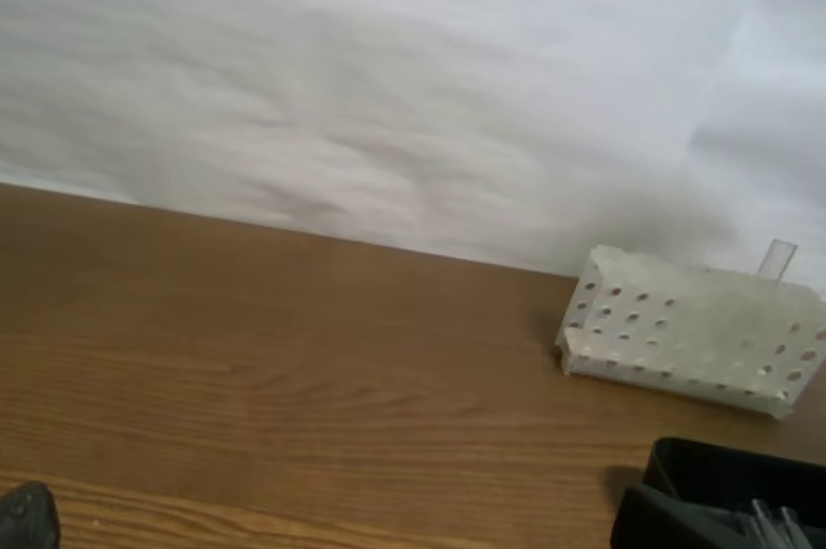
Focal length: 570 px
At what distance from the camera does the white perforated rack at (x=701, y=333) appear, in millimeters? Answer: 450 mm from the camera.
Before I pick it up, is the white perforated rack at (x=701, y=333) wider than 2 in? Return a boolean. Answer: True
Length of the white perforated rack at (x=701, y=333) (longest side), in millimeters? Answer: around 196 mm
